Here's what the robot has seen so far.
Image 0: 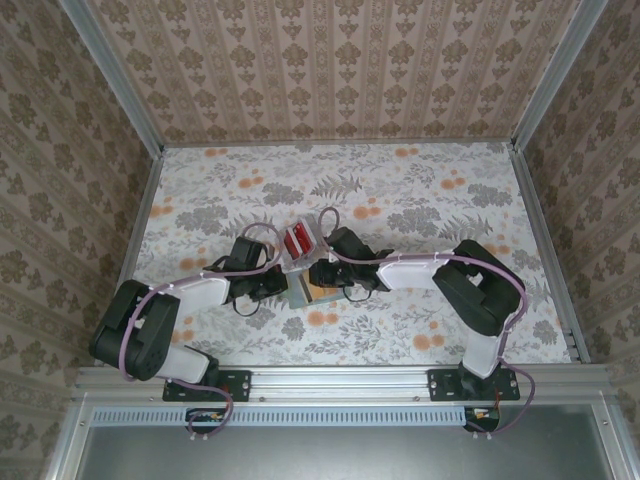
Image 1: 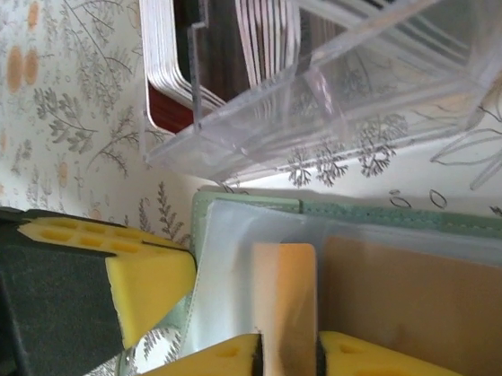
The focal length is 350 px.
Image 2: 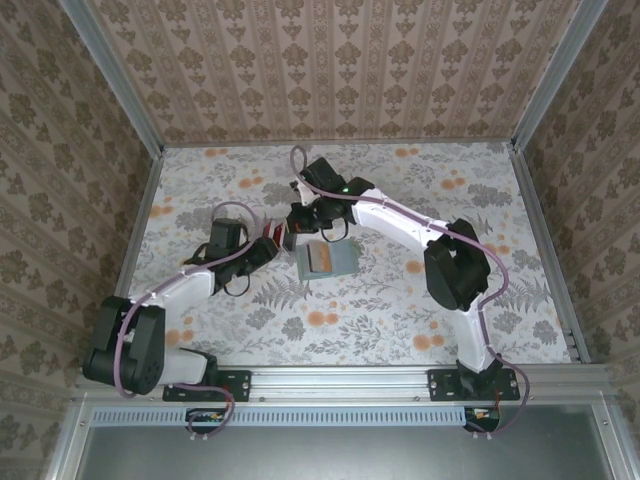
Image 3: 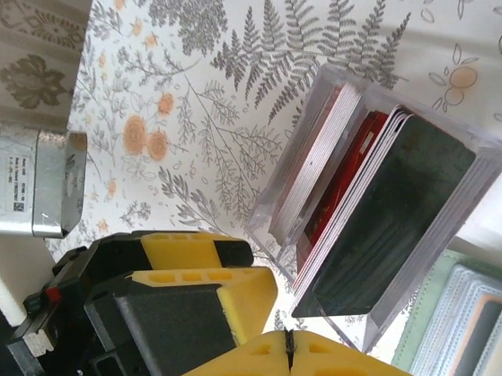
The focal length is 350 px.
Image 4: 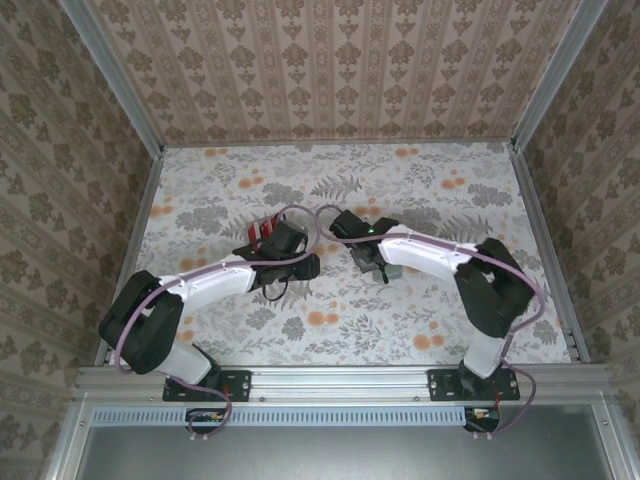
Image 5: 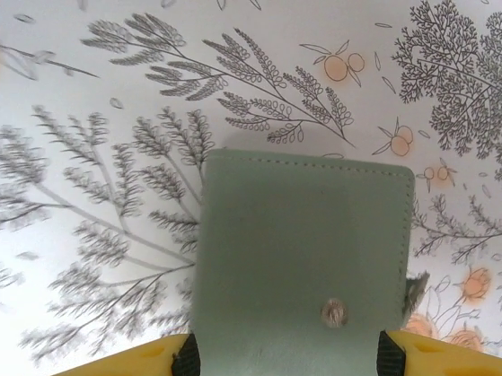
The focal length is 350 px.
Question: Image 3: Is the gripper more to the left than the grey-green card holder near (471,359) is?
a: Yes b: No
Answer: a

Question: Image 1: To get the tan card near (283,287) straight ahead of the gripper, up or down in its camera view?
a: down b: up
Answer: b

